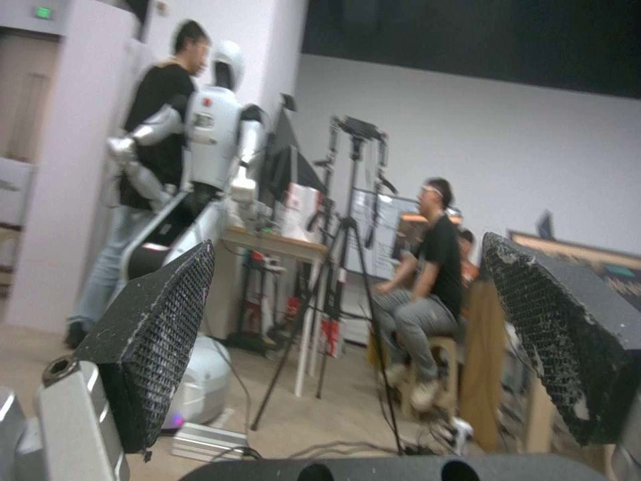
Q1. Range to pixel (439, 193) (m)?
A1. ~2.33 meters

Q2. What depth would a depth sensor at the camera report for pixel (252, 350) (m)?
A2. ~2.35 meters

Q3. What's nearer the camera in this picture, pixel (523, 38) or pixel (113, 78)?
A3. pixel (113, 78)

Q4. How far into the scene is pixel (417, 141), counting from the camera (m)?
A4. ~3.83 meters

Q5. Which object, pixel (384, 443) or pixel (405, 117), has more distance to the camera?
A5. pixel (405, 117)

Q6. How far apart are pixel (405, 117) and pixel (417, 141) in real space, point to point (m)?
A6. ~0.27 meters

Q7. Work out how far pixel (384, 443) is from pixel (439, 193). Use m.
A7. ~1.38 meters

